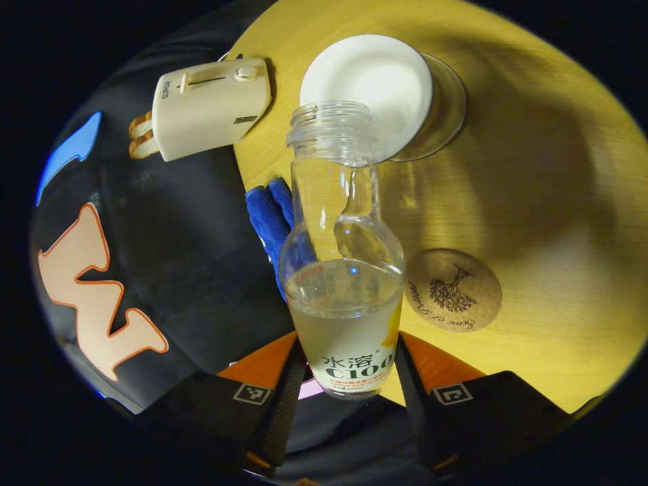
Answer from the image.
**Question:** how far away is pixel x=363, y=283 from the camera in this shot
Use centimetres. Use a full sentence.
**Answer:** In this image, the depth of pixel x=363, y=283 is roughly 7.7 centimetres.

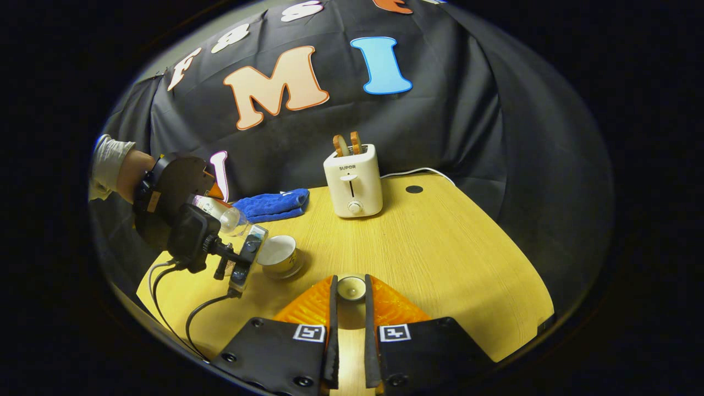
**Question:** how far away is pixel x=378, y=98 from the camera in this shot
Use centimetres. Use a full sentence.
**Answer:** In this image, the depth of pixel x=378, y=98 is roughly 50.0 centimetres.

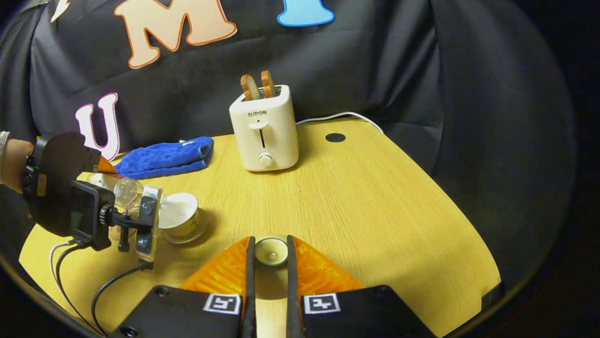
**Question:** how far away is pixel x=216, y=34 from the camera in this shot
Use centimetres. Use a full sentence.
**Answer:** In this image, the depth of pixel x=216, y=34 is roughly 44.7 centimetres.

